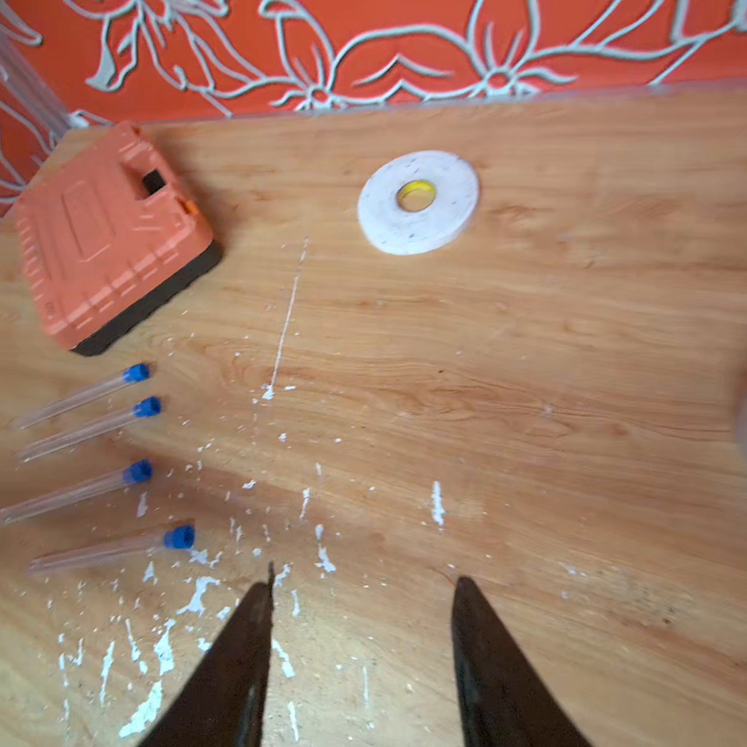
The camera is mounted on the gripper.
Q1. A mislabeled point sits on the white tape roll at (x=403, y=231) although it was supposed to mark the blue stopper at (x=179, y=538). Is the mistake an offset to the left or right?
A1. Right.

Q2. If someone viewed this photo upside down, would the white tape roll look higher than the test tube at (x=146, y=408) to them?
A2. No.

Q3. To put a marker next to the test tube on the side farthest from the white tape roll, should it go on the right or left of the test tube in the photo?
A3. Left.

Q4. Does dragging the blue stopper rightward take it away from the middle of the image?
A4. No.

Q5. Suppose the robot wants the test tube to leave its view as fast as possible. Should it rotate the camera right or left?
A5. Right.

